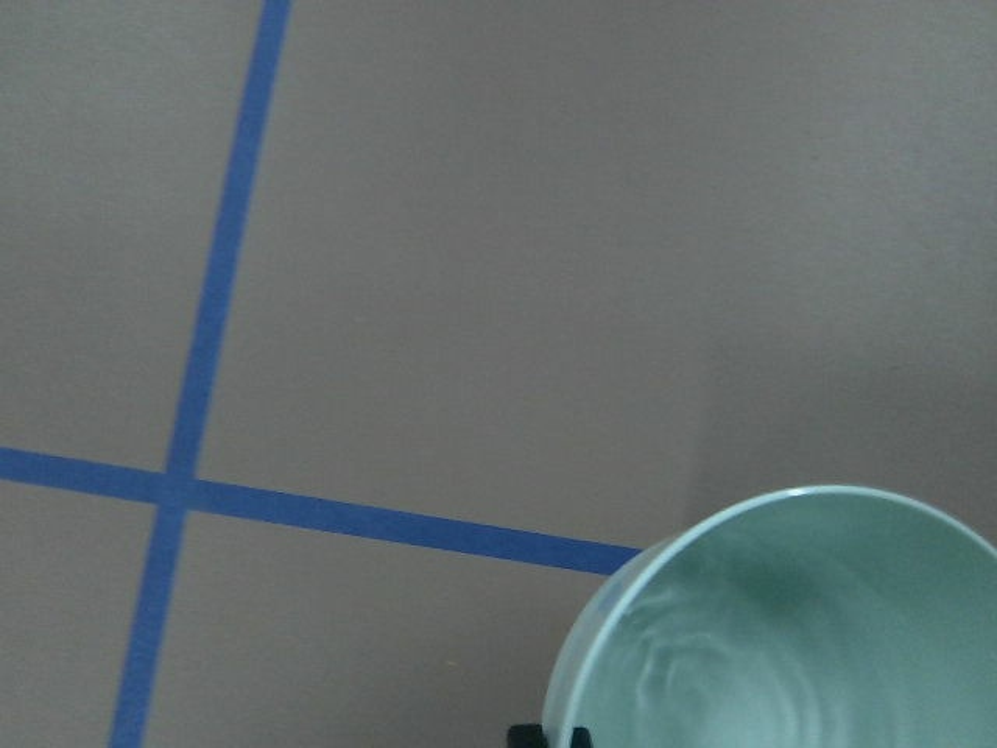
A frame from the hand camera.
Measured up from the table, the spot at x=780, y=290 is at 0 in.
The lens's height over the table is 10 in.
